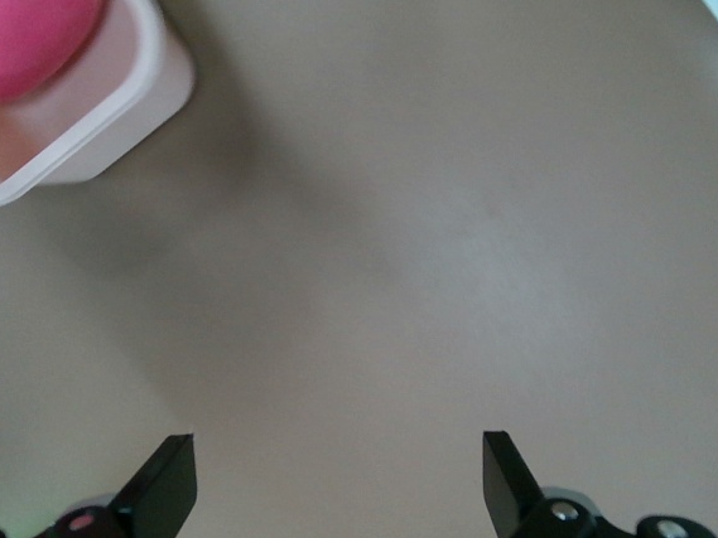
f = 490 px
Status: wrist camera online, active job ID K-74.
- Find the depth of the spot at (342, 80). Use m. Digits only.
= 0.494
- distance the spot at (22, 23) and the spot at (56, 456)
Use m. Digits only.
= 0.464
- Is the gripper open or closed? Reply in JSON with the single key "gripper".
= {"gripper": "open"}
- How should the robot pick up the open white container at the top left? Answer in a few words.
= Grip its rim, keep it level
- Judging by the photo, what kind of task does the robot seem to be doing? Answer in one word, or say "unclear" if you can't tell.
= Unclear
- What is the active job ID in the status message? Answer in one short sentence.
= The active job ID is K-74.
